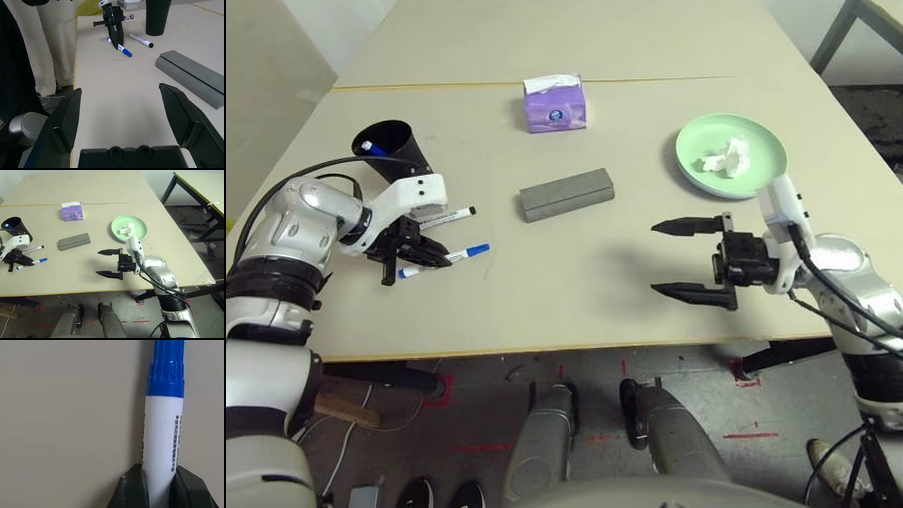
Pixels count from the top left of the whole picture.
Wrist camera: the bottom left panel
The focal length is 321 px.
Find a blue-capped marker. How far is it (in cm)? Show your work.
Position in the image: (166, 354)
Edges: (144, 454), (177, 456)
Size in pixels = √((177 - 144)² + (456 - 454)²) = 33 px
Physical size ≈ 1.2 cm
Depth = focal length · physical size / size in pixels = 321 · 1.2 / 33 = 11.7 cm
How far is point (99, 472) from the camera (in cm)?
12.8
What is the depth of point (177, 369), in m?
0.115
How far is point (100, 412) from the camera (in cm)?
12.5
